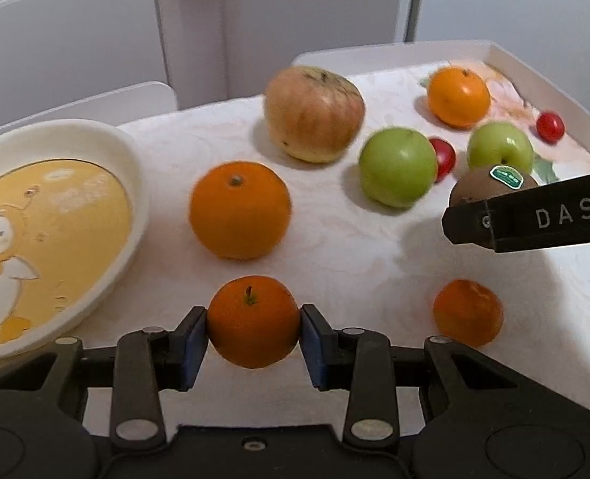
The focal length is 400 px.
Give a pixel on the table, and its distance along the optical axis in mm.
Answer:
(367, 261), 234 mm

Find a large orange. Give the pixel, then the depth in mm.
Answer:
(240,209), 205 mm

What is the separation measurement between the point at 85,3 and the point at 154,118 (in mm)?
893

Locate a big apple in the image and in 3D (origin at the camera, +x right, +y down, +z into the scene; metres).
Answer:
[314,115], at (0.013, -0.079, 0.245)

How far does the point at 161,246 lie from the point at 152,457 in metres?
0.189

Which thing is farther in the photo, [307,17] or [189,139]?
[307,17]

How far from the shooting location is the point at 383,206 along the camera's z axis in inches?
10.38

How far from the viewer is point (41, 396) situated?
63mm

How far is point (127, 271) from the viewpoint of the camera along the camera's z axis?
0.218 m

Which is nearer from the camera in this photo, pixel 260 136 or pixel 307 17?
pixel 260 136

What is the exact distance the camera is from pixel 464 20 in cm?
46.3

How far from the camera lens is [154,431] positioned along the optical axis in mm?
60

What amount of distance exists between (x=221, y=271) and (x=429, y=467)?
18.4 cm

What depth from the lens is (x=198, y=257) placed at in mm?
228

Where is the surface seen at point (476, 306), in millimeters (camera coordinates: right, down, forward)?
(94, 35, 189)

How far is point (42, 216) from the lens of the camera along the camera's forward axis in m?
0.234

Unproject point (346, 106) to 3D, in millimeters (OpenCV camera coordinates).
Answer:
(35, -86, 248)

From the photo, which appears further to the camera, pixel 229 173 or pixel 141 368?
pixel 229 173

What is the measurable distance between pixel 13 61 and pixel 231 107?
1000mm

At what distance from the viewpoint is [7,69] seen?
860mm

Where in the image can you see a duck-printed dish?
(133,155)

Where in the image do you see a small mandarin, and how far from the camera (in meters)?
[254,320], 0.132 meters
